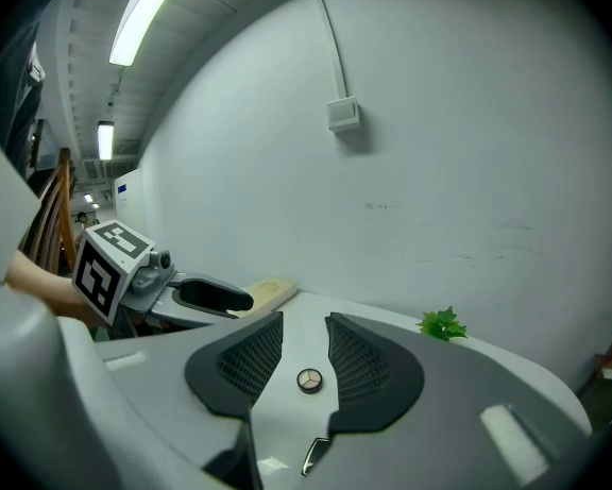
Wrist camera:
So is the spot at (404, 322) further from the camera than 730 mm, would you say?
No
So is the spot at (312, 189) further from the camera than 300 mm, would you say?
Yes
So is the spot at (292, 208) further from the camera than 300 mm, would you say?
Yes
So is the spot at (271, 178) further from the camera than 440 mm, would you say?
Yes
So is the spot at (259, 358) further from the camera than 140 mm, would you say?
No
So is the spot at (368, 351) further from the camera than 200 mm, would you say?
No
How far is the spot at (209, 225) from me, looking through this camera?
Approximately 833 mm
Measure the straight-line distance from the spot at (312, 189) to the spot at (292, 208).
Approximately 100 mm
